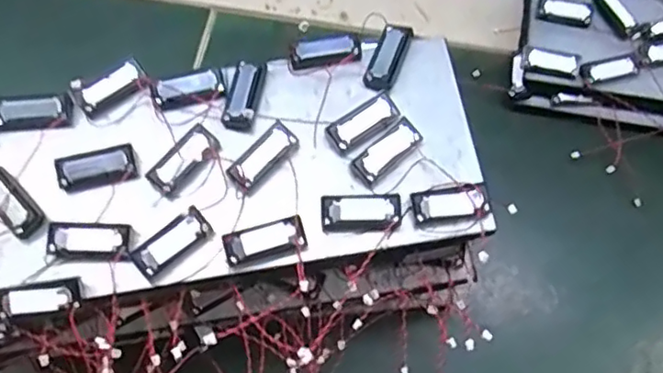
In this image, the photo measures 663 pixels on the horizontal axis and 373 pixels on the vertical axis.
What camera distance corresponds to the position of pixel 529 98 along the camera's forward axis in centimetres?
30.8

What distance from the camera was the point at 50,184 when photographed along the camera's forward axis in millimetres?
217

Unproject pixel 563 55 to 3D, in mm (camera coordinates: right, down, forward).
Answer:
(113, -64, 299)

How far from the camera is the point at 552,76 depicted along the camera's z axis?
0.300 meters

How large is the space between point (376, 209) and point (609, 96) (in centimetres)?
16.1

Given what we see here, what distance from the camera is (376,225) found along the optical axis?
211 mm

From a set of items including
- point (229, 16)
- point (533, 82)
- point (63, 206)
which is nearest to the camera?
point (63, 206)

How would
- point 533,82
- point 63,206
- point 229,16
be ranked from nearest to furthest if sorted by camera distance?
point 63,206 → point 533,82 → point 229,16

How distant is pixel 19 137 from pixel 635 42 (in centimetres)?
28.0

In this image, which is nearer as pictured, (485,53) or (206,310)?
(206,310)

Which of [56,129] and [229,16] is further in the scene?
[229,16]

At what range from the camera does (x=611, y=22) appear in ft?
1.009

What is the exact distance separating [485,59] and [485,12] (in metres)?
0.031

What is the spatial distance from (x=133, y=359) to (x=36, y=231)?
2.54 inches

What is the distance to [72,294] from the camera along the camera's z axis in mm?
200

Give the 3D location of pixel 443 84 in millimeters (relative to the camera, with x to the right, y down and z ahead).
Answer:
(43, -40, 236)

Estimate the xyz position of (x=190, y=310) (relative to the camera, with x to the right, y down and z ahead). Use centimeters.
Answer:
(-5.4, 4.8, 23.6)

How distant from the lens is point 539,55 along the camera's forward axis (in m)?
0.299

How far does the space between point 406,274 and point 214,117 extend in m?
0.096

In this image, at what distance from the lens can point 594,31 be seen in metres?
0.307

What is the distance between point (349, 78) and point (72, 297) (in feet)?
0.408

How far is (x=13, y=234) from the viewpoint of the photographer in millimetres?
209

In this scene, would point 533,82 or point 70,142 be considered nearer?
point 70,142
